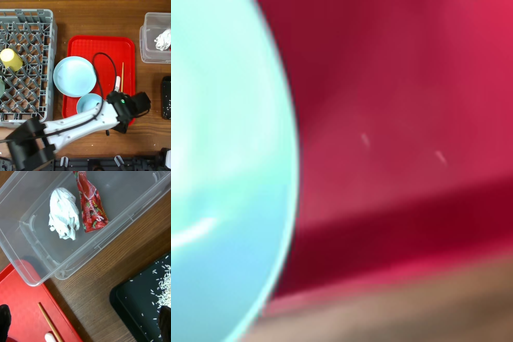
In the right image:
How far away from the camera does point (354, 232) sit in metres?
0.170

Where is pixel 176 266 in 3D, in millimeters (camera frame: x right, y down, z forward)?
(-43, 25, 179)

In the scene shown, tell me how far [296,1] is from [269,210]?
0.163 feet

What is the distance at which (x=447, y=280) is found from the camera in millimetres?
178

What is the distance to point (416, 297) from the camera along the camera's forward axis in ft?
0.595

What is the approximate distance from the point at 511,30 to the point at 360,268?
6.6 centimetres

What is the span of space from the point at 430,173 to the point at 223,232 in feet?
0.180

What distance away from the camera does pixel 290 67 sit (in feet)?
0.531

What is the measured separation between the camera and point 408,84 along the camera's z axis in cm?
15.9

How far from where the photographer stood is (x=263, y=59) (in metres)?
0.160

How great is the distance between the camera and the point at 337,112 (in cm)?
16.4

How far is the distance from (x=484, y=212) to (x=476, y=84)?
3.1 cm

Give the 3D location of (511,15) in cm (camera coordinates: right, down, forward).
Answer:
(3.8, -3.5, 15.0)

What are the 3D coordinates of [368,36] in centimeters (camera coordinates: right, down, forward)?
(0.6, -3.1, 15.7)

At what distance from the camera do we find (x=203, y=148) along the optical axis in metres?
0.171

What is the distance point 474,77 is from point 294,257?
64mm

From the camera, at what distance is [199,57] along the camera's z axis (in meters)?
0.163
